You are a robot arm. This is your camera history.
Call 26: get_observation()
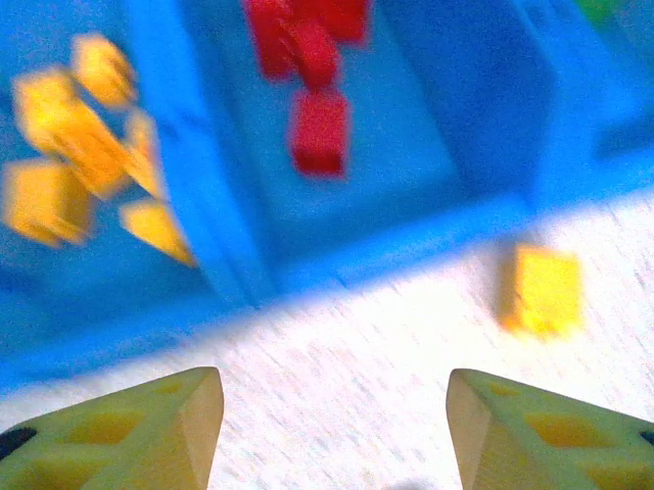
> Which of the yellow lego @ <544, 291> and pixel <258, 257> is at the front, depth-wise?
pixel <258, 257>
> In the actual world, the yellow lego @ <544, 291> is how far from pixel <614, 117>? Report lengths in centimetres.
about 14.5 cm
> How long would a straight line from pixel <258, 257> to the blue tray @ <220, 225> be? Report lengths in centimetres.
about 2.4 cm
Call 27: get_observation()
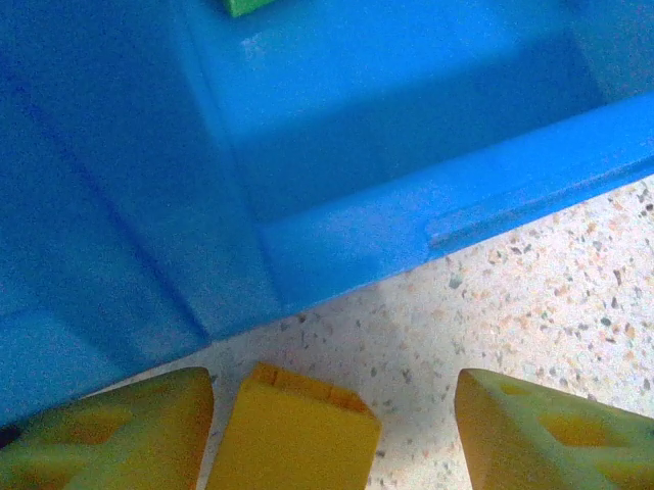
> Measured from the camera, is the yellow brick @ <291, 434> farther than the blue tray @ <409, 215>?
yes
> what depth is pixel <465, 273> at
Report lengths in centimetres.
about 12.4 cm
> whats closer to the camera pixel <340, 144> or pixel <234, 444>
pixel <234, 444>
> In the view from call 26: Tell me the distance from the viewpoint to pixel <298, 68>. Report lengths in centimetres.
about 26.6 cm
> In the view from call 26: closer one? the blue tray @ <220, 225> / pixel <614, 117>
the blue tray @ <220, 225>
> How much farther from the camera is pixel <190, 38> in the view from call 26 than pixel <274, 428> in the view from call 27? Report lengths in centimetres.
8.4 cm
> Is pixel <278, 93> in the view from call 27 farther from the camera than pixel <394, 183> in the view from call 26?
no
